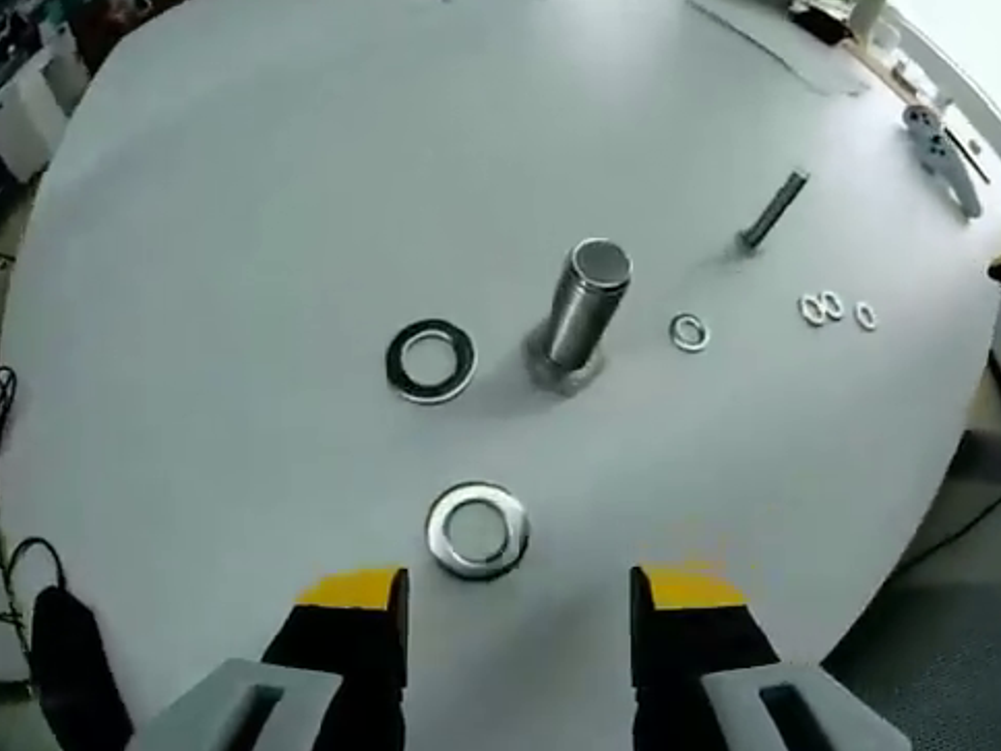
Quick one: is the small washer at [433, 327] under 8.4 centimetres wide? yes
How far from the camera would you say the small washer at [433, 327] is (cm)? 17.9 centimetres
